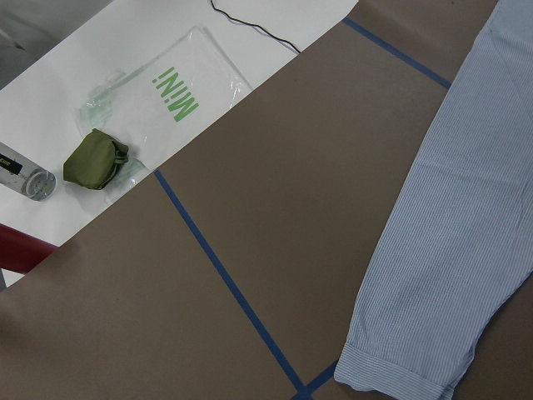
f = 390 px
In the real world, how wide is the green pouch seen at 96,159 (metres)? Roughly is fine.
0.11 m
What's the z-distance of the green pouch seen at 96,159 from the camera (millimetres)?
776 mm
